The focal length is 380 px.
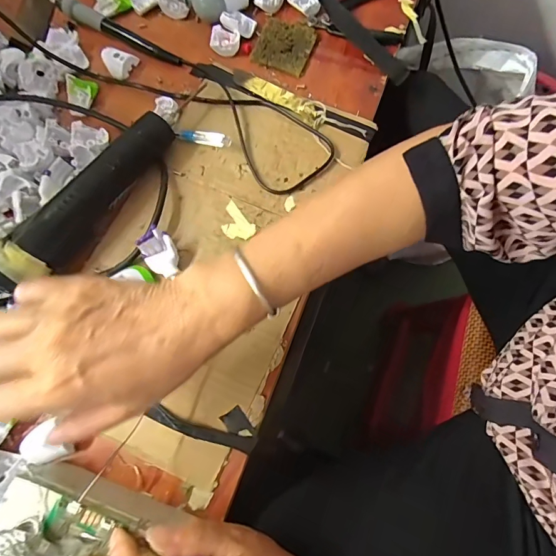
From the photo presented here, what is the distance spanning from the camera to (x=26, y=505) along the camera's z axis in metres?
0.282

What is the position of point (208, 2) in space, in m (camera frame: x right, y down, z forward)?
(-0.071, -0.300, 0.422)

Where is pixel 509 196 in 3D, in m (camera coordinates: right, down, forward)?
(0.146, -0.051, 0.221)

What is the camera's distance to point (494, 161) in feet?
0.711

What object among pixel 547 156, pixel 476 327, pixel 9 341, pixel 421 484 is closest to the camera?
pixel 547 156

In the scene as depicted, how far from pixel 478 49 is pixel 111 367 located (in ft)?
1.874

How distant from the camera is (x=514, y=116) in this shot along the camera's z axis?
8.36 inches

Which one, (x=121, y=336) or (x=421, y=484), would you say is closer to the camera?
(x=121, y=336)

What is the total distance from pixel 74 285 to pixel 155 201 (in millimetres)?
165

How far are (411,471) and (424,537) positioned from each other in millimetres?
56

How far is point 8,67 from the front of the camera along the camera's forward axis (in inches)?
16.75

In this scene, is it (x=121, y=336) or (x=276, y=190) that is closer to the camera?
(x=121, y=336)

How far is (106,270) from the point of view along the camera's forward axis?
367mm

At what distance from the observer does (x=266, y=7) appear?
429 mm

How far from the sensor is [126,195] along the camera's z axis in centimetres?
39.2

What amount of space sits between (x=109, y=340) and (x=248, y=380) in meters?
0.137

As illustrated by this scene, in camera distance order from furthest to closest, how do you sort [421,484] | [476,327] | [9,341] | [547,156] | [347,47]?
[476,327]
[347,47]
[421,484]
[9,341]
[547,156]

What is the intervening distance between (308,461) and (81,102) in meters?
0.446

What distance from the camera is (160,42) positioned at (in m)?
0.444

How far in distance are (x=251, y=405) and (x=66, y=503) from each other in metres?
0.135

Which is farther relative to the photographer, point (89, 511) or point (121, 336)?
point (89, 511)

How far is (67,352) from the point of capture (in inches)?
8.78

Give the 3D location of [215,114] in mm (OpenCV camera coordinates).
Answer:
(-60, -167, 398)
